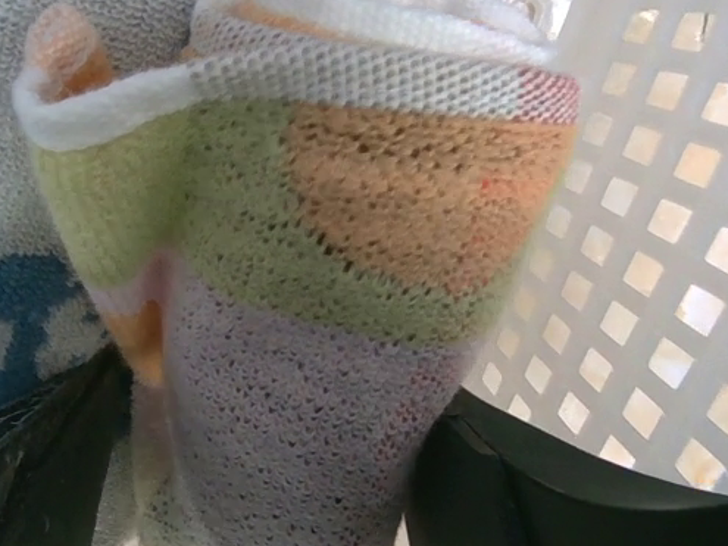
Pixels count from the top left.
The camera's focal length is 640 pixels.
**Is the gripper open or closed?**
It is open, with its dark fingers apart and cloth between them.

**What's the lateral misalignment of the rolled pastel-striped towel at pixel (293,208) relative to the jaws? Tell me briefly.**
0.7 cm to the right.

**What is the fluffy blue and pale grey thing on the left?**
It looks like a terry towel.

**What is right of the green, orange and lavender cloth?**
A white plastic basket wall with holes

